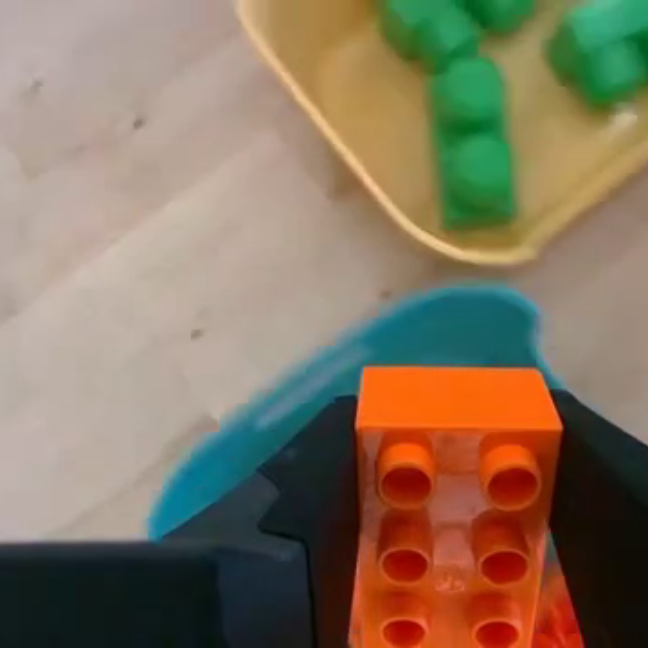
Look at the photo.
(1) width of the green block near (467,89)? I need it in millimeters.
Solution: 29 millimeters
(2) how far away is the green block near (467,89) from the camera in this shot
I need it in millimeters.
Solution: 233 millimeters
